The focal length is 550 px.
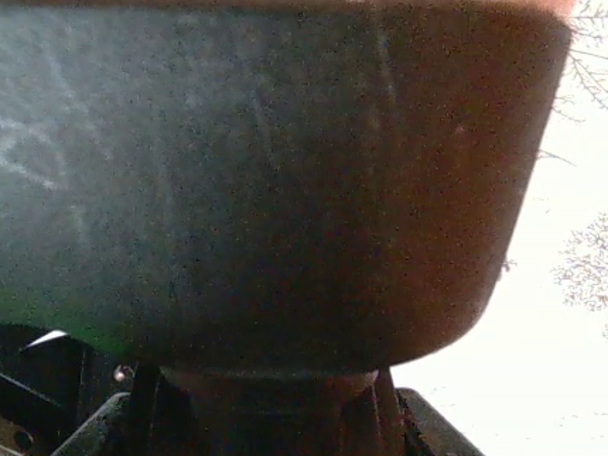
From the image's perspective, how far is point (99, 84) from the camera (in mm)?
44

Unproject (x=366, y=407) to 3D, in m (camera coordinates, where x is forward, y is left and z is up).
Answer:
(0.081, -0.009, -0.026)

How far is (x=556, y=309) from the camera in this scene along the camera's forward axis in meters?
0.286

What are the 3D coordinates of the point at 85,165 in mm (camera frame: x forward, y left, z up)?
(46, 19, 5)

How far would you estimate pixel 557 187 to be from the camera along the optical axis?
268 millimetres

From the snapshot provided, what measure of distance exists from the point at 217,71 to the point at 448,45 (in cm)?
1.9

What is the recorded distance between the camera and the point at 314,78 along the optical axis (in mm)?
45

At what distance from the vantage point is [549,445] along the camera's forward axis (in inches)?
12.15

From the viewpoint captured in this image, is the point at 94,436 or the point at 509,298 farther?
the point at 509,298

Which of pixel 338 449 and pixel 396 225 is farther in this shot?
pixel 338 449

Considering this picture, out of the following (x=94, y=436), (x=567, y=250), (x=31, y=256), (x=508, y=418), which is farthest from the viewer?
(x=508, y=418)

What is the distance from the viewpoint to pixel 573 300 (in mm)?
285

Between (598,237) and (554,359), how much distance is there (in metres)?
0.066

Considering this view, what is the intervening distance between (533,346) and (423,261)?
0.265 meters

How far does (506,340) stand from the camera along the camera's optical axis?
0.951 ft

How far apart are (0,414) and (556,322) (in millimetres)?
255

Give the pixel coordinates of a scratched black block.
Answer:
[176, 172]

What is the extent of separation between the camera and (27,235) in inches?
1.91
